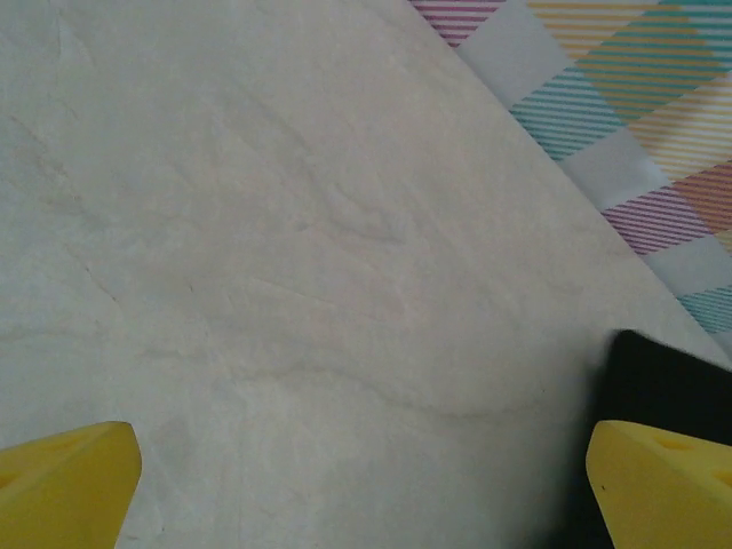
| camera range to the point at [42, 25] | 25.6cm |
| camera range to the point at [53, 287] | 22.5cm |
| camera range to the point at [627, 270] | 53.7cm |
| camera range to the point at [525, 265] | 43.4cm |
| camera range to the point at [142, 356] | 23.9cm |
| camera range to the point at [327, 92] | 35.7cm |
